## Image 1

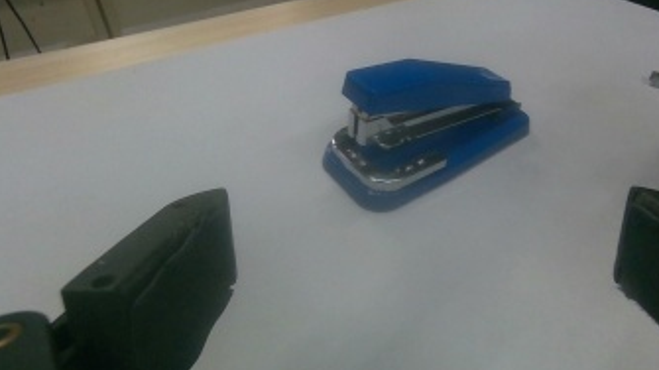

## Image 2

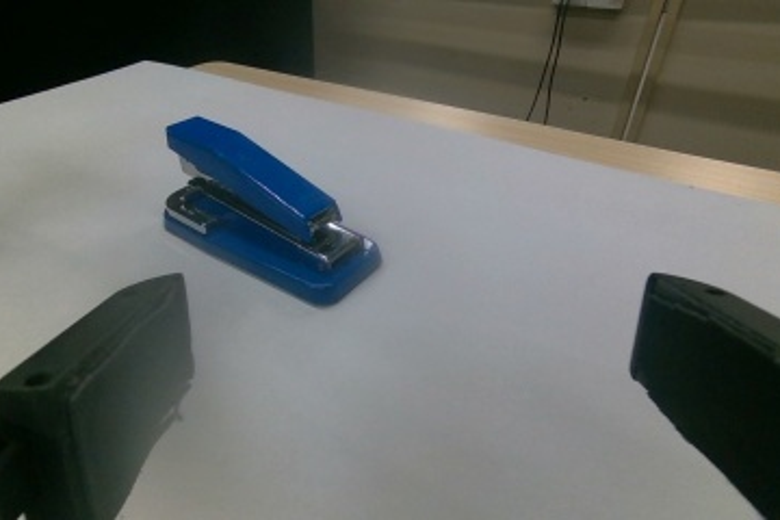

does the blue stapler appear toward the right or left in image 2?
left
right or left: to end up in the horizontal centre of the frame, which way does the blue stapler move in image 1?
left
